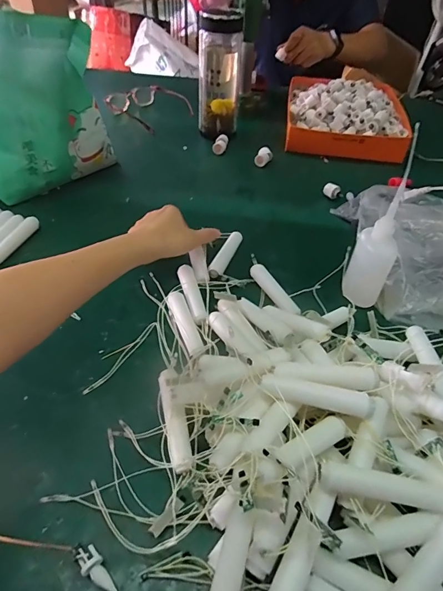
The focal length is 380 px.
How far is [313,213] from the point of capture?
2.004ft

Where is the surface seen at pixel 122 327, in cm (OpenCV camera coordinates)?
(-11.1, 3.6, 43.2)

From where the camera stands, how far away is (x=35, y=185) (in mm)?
595

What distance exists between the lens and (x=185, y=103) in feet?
2.829

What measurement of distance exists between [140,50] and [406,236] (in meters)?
1.906

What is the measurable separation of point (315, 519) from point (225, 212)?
0.443 metres

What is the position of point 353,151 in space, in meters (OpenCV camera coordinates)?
(0.249, -0.271, 0.726)

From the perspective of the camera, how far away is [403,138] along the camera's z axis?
0.711 m

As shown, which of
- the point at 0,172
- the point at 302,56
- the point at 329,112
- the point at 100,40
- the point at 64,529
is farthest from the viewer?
the point at 100,40

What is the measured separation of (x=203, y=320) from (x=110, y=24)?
2245 mm

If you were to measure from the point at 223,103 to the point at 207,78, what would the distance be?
0.179ft

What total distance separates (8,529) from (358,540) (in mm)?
255

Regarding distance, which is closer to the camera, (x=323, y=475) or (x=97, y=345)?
(x=323, y=475)

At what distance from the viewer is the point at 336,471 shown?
273 mm

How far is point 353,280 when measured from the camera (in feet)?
1.449

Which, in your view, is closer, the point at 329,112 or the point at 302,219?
the point at 302,219

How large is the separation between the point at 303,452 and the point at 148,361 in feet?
0.603

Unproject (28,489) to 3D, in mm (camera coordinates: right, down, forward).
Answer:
(-155, 156, 308)

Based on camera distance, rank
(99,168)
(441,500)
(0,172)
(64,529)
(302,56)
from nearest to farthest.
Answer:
1. (441,500)
2. (64,529)
3. (0,172)
4. (99,168)
5. (302,56)

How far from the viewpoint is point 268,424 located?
29.8 centimetres

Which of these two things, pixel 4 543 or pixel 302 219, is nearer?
pixel 4 543

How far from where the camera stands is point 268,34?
121.3 centimetres

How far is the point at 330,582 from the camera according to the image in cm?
25.9
